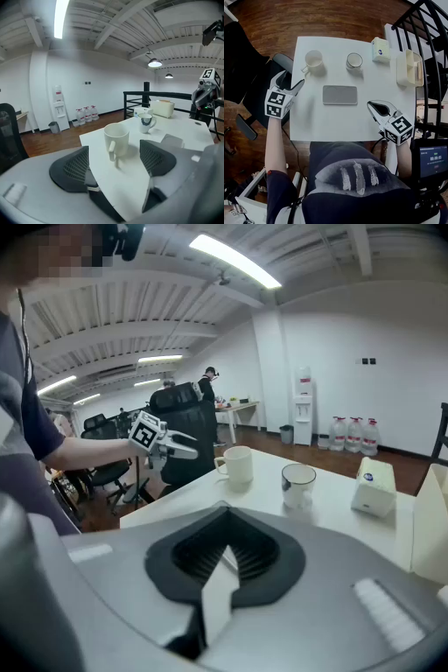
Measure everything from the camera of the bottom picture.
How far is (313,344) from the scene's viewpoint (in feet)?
4.491

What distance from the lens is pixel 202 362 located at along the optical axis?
11.208ft

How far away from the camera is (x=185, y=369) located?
13.849 feet

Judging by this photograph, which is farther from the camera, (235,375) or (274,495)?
(235,375)

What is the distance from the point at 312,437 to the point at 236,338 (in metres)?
2.529

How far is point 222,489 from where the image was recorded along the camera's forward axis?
1.344 feet

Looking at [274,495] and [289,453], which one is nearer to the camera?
[274,495]

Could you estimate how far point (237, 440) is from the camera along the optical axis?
8.795 ft

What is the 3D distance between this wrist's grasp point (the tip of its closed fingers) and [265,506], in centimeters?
25.1

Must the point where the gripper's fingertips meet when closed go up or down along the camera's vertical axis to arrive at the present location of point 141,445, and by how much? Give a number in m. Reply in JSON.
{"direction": "up", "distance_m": 0.054}

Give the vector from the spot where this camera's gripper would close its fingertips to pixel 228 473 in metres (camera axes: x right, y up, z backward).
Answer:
(0.016, -0.037, -0.326)

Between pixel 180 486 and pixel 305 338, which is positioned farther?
pixel 305 338

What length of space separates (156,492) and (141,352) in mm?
3757

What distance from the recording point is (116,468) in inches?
56.98

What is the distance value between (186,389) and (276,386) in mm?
1817

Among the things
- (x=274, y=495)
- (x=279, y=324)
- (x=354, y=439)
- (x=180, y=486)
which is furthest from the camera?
(x=279, y=324)

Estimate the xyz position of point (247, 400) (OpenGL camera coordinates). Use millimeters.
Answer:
(483, 988, -2655)

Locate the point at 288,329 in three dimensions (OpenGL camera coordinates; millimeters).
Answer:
(1000, 1886, -1512)

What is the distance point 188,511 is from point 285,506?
259 mm

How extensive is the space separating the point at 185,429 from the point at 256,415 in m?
2.291

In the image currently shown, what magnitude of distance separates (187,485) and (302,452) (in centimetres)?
180.8

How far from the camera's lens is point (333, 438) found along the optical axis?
1524mm

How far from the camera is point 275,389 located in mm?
2054

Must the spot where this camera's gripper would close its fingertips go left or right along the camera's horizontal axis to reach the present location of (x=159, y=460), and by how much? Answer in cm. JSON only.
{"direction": "left", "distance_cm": 17.8}

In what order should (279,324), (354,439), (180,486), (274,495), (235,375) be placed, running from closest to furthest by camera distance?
(274,495) < (180,486) < (354,439) < (279,324) < (235,375)

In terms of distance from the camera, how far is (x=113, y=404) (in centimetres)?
399.4

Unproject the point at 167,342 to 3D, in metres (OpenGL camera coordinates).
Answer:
(-1.542, 2.786, -2.807)
